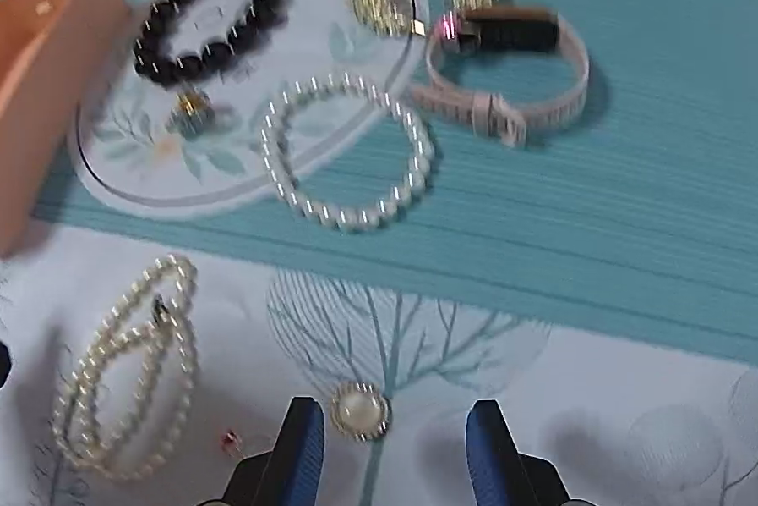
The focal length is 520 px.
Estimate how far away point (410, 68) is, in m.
0.230
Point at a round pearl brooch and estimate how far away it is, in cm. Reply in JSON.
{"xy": [362, 412], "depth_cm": 18.3}
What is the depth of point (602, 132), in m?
0.205
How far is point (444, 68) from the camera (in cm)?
22.6
